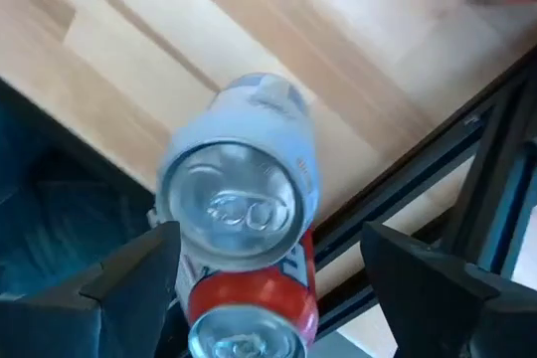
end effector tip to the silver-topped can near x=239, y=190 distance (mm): 20
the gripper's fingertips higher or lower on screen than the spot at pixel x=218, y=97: lower
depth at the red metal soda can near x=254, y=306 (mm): 140
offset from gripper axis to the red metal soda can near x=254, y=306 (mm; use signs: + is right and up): (-5, -45)
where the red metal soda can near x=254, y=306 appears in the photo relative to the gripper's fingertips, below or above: below
